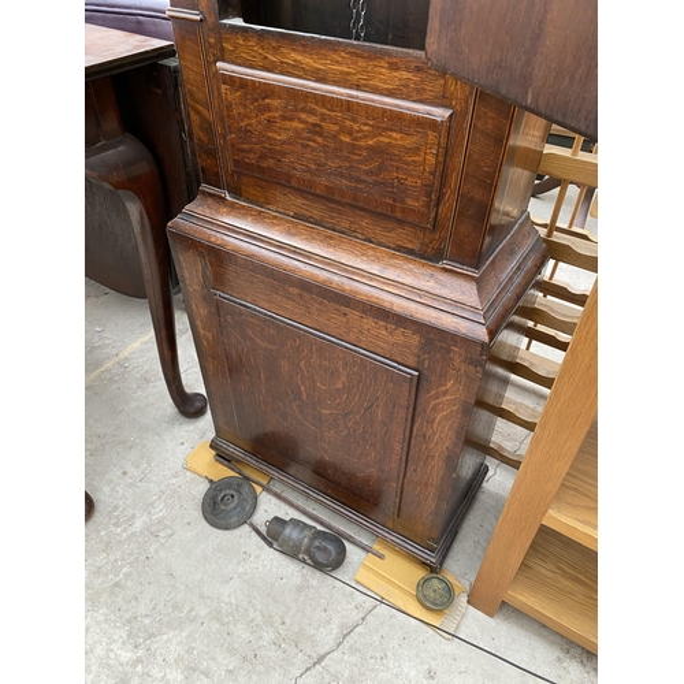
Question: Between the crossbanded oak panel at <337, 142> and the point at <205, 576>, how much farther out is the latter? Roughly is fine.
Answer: approx. 0.4 m

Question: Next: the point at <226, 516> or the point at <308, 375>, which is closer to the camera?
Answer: the point at <308, 375>

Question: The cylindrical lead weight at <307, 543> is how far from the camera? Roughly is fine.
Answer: approx. 1.4 m

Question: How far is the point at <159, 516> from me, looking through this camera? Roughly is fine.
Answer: approx. 1.6 m

